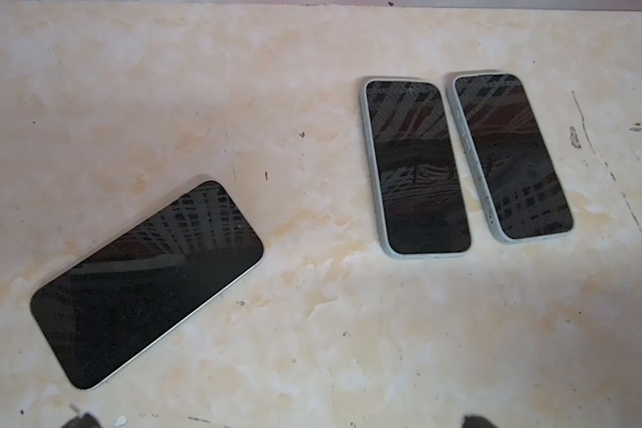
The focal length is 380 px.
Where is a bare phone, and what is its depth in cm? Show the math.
Location: (146, 285)
Opposite edges: (115, 238), (175, 325)
Span in pixels = √((175 − 115)² + (325 − 238)²) = 106 px
True span ≈ 6.9 cm
Distance = focal length × true span ÷ span in pixels = 380 × 6.9 ÷ 106 = 24.7 cm
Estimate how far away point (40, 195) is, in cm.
27.0
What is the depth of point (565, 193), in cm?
33.7
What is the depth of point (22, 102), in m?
0.288
